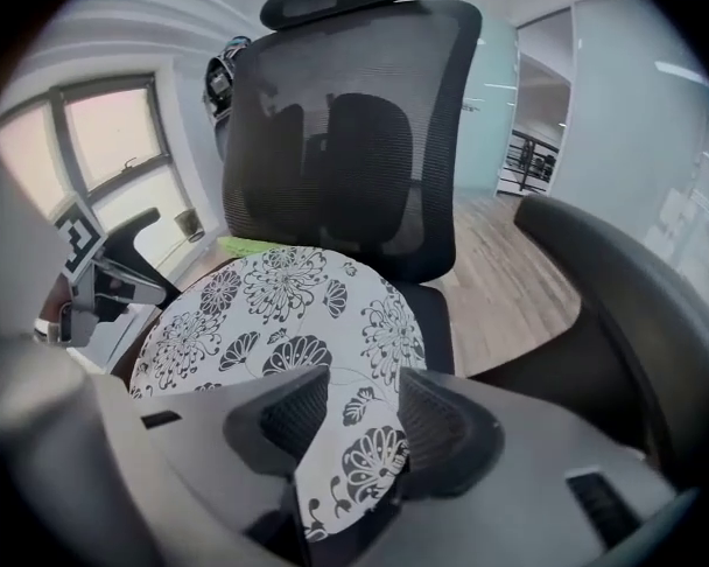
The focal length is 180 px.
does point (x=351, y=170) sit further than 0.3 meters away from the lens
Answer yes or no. No
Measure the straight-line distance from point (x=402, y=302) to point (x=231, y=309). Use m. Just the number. 0.257
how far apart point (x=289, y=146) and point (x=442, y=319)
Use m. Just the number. 0.364
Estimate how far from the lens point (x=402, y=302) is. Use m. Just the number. 0.213
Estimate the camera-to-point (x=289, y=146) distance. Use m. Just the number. 0.243
